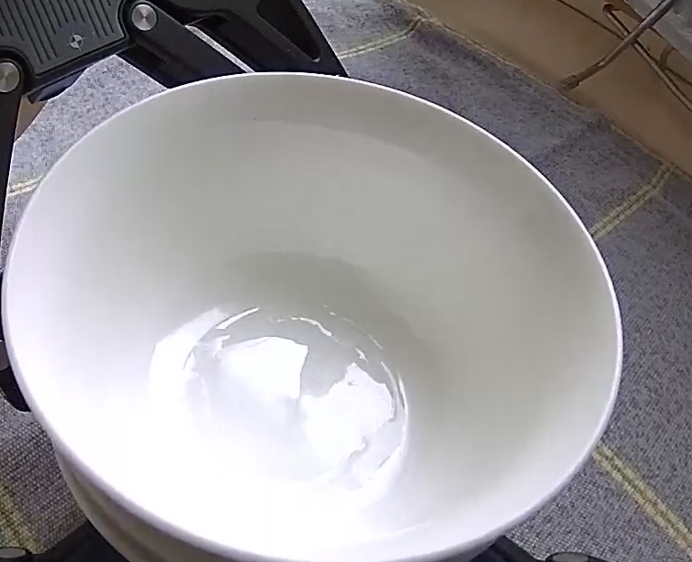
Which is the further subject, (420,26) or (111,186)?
(420,26)

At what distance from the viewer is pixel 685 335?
0.789 ft

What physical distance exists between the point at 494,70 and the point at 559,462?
11.10 inches

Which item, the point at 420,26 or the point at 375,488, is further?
the point at 420,26

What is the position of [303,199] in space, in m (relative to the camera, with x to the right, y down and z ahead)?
(-0.009, -0.018, 0.145)

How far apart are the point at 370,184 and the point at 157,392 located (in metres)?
0.062

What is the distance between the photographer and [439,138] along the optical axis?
0.452ft

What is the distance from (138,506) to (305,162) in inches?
3.42

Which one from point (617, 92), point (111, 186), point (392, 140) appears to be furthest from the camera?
point (617, 92)

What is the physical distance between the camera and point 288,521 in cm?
11.9

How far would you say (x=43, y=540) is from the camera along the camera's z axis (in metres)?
0.161

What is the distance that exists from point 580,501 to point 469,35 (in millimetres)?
273

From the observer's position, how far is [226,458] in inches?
4.93

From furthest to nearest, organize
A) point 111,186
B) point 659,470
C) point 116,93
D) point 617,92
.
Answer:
point 617,92
point 116,93
point 659,470
point 111,186

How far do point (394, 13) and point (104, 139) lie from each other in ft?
0.915

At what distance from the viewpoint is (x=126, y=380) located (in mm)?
122

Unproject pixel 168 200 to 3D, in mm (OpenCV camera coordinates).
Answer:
(-35, -17, 131)

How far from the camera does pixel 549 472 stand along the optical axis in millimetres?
95

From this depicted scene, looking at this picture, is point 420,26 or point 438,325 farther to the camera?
point 420,26

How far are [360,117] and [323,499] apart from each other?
0.078m

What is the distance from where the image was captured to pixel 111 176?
120 mm

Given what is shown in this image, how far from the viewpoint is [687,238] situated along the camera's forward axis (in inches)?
10.95

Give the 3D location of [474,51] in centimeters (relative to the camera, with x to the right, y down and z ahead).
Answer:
(7.0, -12.4, 34.4)
